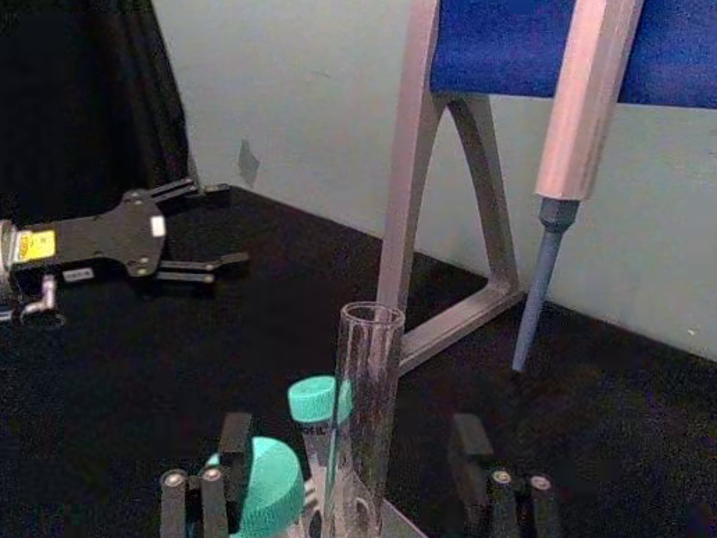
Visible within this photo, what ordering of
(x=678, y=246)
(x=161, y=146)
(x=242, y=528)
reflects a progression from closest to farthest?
(x=242, y=528) → (x=678, y=246) → (x=161, y=146)

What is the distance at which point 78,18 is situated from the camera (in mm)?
852

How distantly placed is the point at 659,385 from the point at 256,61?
596 millimetres

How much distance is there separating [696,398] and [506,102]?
260mm

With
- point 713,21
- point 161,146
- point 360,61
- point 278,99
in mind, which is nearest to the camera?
point 713,21

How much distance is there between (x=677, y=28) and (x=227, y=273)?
0.901 feet

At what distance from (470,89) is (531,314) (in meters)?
0.139

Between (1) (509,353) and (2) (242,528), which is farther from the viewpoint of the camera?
(1) (509,353)

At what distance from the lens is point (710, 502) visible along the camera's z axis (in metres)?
0.301

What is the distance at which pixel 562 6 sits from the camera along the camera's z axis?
277 millimetres

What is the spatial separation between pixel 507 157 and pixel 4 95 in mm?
780

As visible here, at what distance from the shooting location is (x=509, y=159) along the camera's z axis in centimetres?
47.7

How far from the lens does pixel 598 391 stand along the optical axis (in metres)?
0.385

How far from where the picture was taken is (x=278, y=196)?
0.807 m

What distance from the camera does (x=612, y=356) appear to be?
41.7 cm

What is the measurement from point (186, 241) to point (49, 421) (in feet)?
1.114

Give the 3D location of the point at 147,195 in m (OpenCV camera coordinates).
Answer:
(-0.156, -0.054, 0.395)

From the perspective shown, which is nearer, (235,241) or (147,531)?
(147,531)

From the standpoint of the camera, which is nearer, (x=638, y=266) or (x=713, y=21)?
(x=713, y=21)

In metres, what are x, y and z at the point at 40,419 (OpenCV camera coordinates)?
(-0.240, 0.114, 0.400)

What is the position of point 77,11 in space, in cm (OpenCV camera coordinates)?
(-45.6, -41.7, 84.8)

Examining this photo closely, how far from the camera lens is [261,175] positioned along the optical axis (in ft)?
2.699

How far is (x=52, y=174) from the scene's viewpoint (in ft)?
2.922
